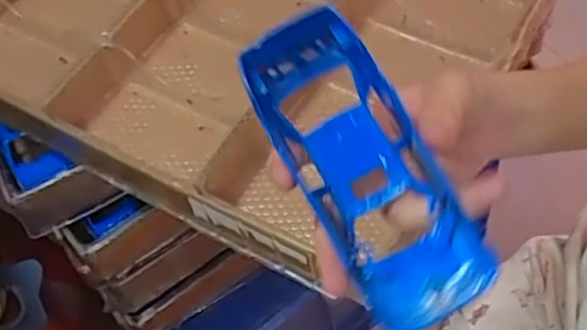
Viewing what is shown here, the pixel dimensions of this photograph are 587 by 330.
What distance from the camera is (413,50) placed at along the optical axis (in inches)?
22.10

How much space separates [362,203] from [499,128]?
10.2 centimetres

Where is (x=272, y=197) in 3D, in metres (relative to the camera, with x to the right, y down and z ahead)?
(-0.015, 0.027, 0.499)

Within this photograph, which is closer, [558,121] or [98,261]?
[558,121]

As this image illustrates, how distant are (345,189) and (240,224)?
0.18m

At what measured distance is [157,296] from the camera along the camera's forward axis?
690 millimetres

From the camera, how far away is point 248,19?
1.953 ft

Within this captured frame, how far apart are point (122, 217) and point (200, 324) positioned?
27.9cm

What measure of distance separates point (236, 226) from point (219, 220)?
0.02 m

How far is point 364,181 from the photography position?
0.28 meters

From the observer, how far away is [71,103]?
0.53 m

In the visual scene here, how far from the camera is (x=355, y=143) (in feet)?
0.91

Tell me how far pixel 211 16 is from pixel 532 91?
0.34m

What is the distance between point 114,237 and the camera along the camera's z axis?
0.57 metres

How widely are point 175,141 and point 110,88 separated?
73 millimetres

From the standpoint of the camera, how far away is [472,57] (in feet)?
1.79

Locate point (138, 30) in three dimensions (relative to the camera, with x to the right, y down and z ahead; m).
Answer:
(-0.134, -0.116, 0.587)

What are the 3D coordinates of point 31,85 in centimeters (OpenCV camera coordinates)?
(-23.5, -6.9, 61.3)

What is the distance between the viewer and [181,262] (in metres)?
0.68
